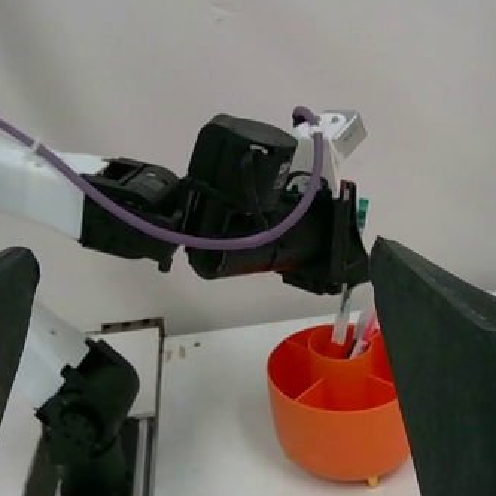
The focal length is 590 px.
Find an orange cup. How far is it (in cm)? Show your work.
Location: (334, 405)
Edge pixels: (315, 328), (352, 480)
Apparent span = √((352 - 315)² + (480 - 328)²) = 156 px
Actual span ≈ 13.9 cm
Distance from the camera = focal length × actual span / apparent span = 590 × 13.9 / 156 = 52.6 cm
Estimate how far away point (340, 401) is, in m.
0.549
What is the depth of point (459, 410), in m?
0.094
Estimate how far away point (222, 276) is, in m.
0.440
